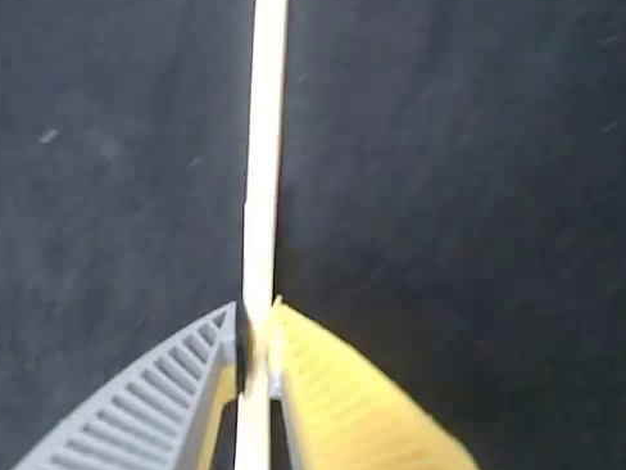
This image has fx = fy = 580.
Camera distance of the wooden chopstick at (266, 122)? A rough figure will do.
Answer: Roughly 12 cm
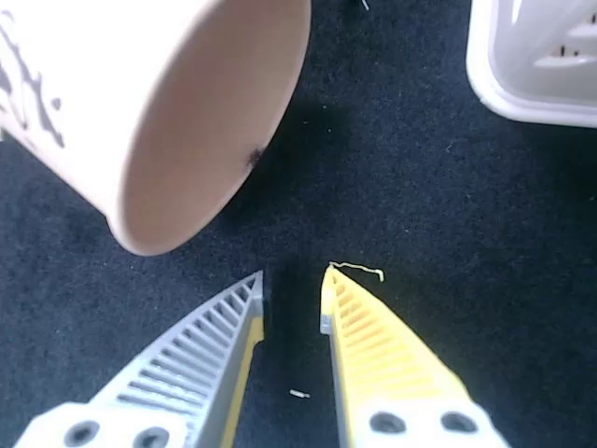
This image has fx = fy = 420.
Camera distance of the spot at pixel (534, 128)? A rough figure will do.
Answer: Roughly 14 cm
